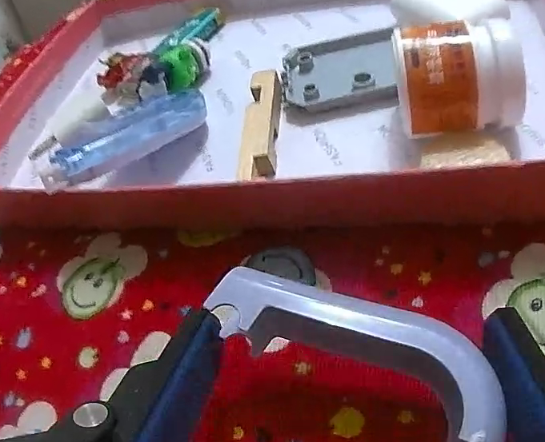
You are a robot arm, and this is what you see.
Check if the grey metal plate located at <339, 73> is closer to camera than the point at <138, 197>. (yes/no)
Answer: no
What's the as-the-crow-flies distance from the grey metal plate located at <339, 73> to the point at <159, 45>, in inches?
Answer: ~4.7 in
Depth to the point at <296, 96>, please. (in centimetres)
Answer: ~20.6 cm
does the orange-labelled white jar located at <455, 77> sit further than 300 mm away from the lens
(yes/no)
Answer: no
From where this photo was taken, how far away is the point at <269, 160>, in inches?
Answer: ~7.2 in
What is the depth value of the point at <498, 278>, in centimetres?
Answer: ~13.8 cm
